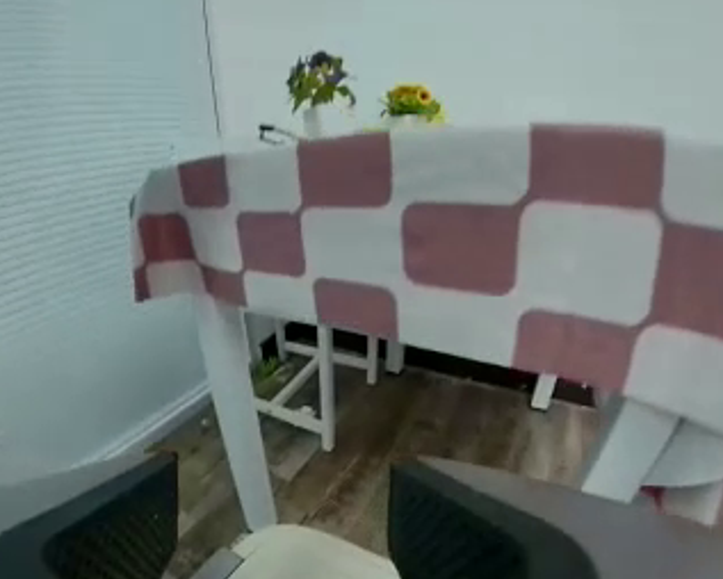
[INFO] farther item, the surface at (352, 343) vs the surface at (512, 51): The surface at (352, 343).
[INFO] camera range to the checked tablecloth near (475, 231): 23.7 centimeters.
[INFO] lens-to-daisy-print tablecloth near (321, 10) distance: Can't see any daisy-print tablecloth.
[INFO] depth at the surface at (78, 393): 68.6 centimeters.
